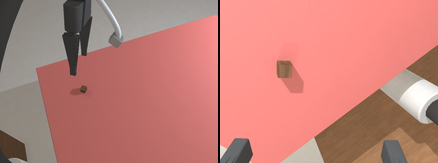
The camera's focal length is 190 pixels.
<question>Tell me the distance between the camera and the surface at (346, 61). Answer in inches. Just the number.</question>
<answer>12.2</answer>
<question>Looking at this photo, what's the depth of the surface at (349, 122) (inches)? Just the number.</question>
<answer>32.5</answer>
<question>From this vantage point, how far off is the cube seen at (284, 69) (inches)? Just the number.</question>
<answer>10.3</answer>
